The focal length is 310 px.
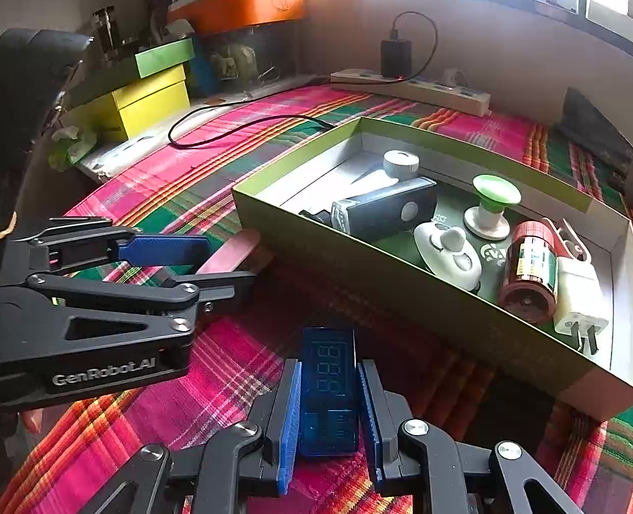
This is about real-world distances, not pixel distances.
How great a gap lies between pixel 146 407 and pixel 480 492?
14.2 cm

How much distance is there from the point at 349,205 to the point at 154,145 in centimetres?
35.6

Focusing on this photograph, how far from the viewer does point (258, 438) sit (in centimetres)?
7.1

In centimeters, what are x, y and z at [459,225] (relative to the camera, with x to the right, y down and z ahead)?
(9.4, -2.2, 18.9)

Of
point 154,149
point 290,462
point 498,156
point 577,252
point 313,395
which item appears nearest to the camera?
point 290,462

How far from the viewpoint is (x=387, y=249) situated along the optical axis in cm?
17.7

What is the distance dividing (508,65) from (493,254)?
1.378ft

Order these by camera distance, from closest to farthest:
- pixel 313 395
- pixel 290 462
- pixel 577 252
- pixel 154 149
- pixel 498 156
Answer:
1. pixel 290 462
2. pixel 313 395
3. pixel 577 252
4. pixel 498 156
5. pixel 154 149

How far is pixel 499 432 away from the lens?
98 millimetres

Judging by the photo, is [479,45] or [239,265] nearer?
[239,265]

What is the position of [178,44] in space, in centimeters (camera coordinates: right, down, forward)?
(-23.6, -37.2, 40.0)

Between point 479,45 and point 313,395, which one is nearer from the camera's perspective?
point 313,395

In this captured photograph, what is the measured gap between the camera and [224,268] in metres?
0.150

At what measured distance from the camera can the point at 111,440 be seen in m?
0.106

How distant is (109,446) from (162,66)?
52.3cm

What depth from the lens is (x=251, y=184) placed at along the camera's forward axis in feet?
0.607

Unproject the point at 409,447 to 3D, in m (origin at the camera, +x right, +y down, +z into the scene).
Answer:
(0.025, 0.050, 0.068)

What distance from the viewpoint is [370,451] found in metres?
0.072

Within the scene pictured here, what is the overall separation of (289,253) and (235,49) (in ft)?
1.739

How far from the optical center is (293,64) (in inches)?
23.15

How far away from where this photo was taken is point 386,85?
42.2 centimetres

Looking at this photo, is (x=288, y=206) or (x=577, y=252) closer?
(x=577, y=252)

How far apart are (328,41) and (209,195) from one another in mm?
506
